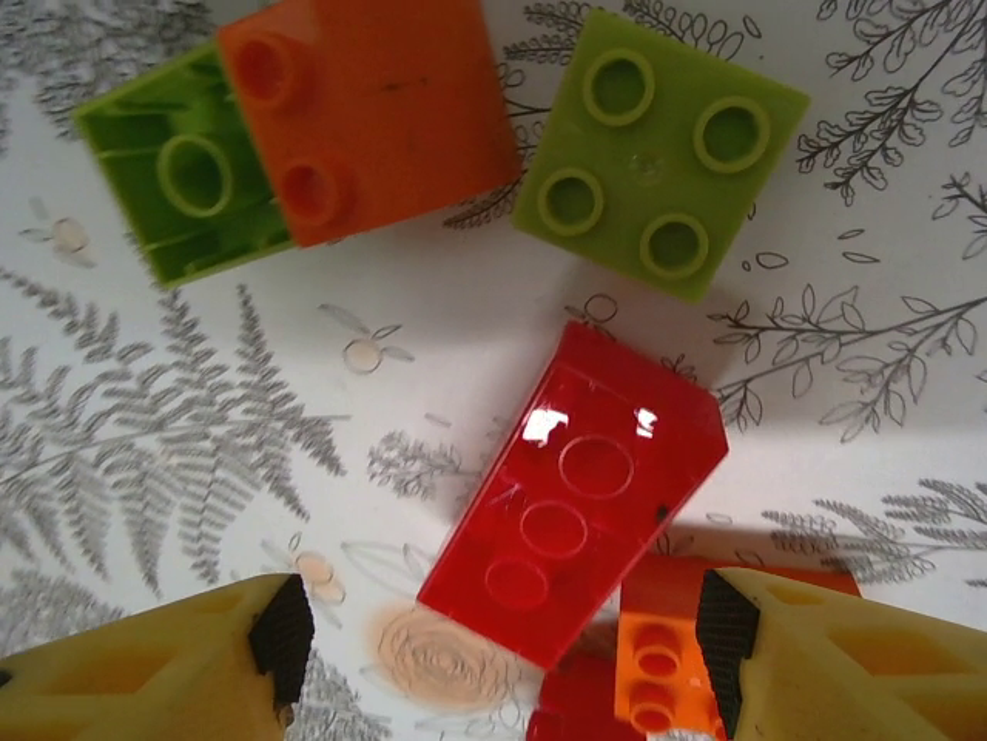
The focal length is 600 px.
If the small orange brick at (662, 680) were knocked straight sideways toward the farther of the photo's left and right edges, which edge would it head for, left or right? Format: JSON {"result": "left"}
If this photo were mirrored left to right, would the small orange brick at (662, 680) end up on the left half? Format: JSON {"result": "yes"}
